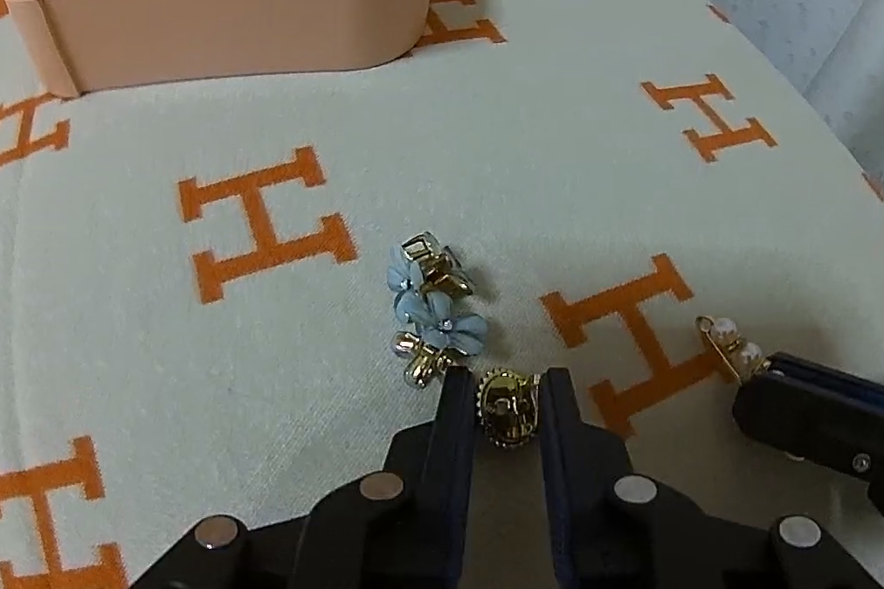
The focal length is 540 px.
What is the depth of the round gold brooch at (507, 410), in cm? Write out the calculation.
True size: about 1.9 cm
Endpoints: (506, 448), (509, 369)
Apparent size = sqrt((509 - 506)^2 + (448 - 369)^2) = 79 px
Distance = focal length * true size / apparent size = 540 * 1.9 / 79 = 13.0 cm
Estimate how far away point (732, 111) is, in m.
0.209
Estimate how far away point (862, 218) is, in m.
0.193
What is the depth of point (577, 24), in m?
0.219
